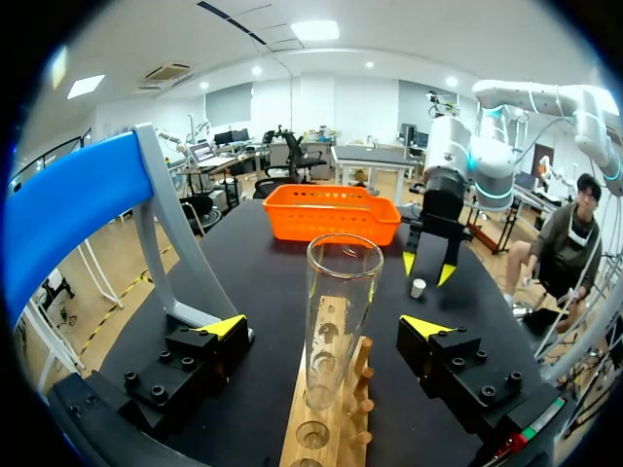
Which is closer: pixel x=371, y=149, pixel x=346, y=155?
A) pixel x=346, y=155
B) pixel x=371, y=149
A)
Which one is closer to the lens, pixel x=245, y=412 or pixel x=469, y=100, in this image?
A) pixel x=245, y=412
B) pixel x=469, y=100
A)
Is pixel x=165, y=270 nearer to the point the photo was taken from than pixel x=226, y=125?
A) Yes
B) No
A)
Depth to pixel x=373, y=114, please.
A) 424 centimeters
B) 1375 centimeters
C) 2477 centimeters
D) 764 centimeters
A)
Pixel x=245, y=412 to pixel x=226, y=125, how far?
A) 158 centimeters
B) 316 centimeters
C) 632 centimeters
C)
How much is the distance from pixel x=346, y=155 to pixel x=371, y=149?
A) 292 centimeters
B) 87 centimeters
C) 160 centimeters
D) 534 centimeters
B)
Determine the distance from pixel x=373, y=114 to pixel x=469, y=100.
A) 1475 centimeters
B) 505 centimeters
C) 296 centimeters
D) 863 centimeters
C)
